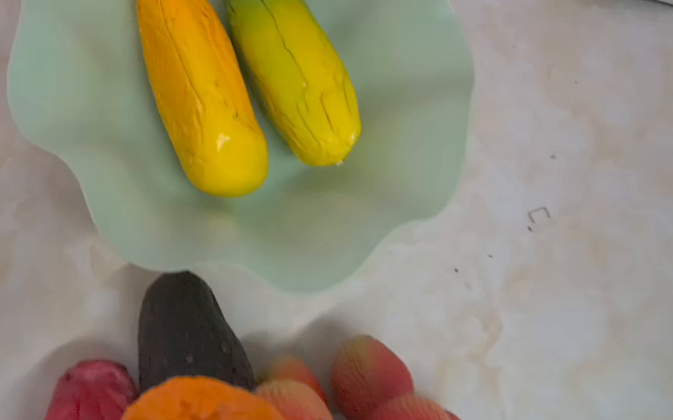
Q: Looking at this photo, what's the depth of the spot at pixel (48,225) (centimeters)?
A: It's roughly 23.5 centimeters from the lens.
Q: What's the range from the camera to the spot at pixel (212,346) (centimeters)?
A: About 20.9 centimeters.
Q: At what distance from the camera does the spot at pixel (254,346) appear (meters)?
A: The spot at pixel (254,346) sits about 0.262 meters away.
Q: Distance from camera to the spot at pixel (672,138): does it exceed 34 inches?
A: No.
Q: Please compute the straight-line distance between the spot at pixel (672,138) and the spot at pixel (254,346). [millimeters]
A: Straight line: 310 millimeters.
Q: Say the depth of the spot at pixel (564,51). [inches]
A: About 15.5 inches from the camera.
